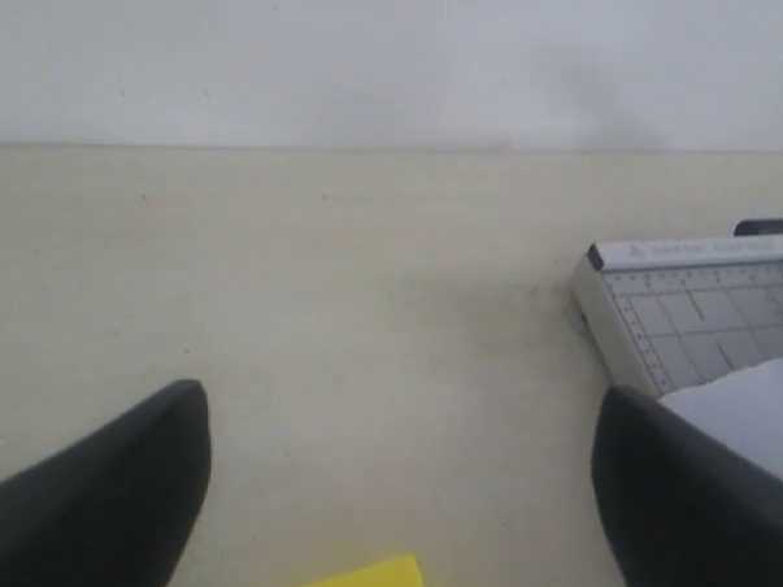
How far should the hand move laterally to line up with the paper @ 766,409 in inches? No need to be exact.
8 to the right
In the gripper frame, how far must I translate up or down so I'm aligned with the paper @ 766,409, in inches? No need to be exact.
5 down
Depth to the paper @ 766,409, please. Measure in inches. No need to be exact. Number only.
14
